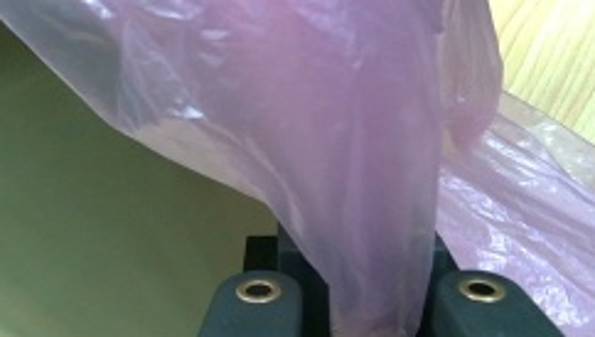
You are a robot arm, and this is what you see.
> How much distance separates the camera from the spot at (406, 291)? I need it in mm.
85
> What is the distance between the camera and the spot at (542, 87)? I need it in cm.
33.1
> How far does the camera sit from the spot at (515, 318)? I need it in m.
0.068
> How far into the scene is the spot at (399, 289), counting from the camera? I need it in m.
0.085
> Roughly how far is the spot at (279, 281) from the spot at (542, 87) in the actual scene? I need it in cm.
30.3
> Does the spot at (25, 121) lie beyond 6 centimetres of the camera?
yes
